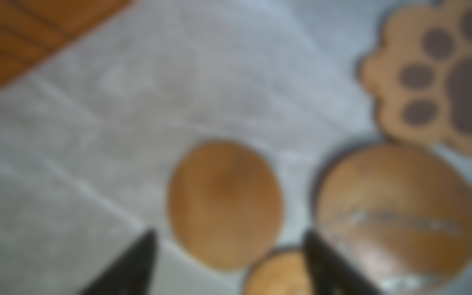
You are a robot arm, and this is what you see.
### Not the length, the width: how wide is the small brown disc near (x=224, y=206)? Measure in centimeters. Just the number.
10.9

